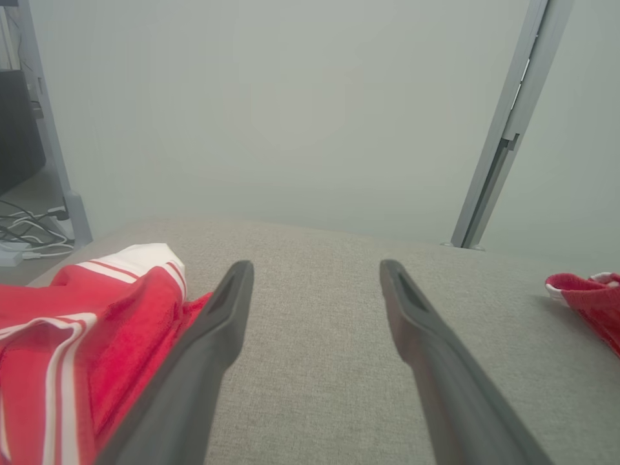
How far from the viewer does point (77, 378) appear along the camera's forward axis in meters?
0.151

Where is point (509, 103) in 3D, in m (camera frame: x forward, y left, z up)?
(0.602, -0.388, 0.251)

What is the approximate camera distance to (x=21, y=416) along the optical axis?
14.0 centimetres

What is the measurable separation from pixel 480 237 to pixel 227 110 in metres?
0.631

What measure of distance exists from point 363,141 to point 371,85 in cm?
10.4

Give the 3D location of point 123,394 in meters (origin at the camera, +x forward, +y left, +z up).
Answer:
(0.164, 0.098, -0.086)

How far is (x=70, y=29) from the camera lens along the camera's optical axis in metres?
0.632

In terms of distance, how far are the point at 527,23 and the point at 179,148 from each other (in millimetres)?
716

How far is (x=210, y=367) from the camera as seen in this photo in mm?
71

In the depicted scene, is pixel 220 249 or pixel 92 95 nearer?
pixel 220 249

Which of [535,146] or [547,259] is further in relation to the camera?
[547,259]

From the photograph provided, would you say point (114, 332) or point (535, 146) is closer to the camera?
point (114, 332)

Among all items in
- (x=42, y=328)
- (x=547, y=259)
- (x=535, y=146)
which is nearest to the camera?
(x=42, y=328)

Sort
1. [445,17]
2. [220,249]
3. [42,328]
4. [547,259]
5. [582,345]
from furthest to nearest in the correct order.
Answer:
1. [547,259]
2. [445,17]
3. [220,249]
4. [582,345]
5. [42,328]

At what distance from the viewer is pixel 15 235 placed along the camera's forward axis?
104.7 cm

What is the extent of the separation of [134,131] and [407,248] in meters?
0.636

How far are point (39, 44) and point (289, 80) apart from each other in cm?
51.9

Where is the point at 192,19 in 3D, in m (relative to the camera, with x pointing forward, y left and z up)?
(0.602, 0.218, 0.395)

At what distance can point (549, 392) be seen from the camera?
0.724ft

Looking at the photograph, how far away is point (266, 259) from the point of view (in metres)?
0.360

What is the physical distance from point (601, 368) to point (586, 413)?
0.204ft

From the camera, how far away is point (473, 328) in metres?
0.276

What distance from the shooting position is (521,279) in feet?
1.205
